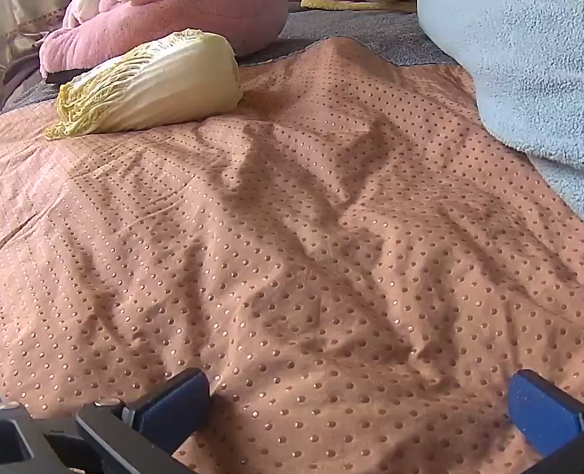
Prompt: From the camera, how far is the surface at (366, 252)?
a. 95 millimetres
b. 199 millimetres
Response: b. 199 millimetres

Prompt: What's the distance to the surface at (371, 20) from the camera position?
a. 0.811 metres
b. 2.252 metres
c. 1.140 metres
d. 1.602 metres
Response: a. 0.811 metres

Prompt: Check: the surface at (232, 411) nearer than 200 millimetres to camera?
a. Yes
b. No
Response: a. Yes

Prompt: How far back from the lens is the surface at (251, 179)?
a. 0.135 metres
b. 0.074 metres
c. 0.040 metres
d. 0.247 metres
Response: d. 0.247 metres

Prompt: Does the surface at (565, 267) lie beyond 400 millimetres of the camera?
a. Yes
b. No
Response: b. No

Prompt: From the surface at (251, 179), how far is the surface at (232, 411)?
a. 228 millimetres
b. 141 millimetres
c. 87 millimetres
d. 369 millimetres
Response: b. 141 millimetres

